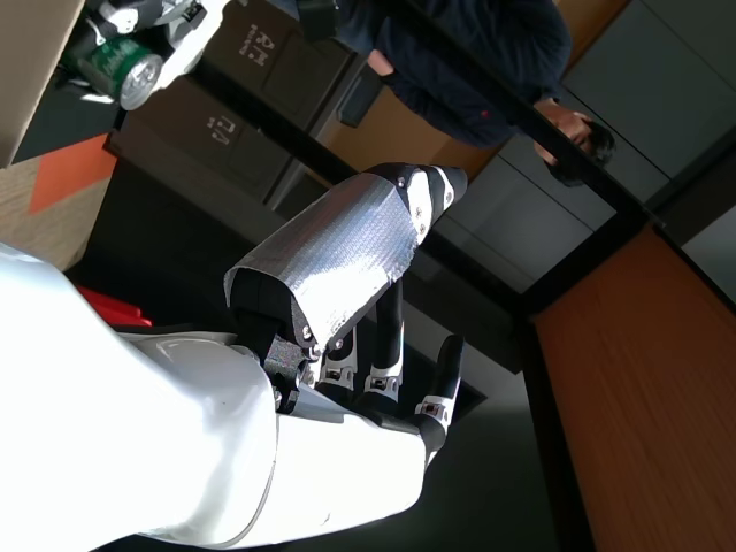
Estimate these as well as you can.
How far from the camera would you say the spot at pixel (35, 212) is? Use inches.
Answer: 85.8 in
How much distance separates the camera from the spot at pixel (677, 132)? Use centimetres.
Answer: 186.5 cm
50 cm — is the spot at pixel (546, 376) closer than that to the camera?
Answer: No
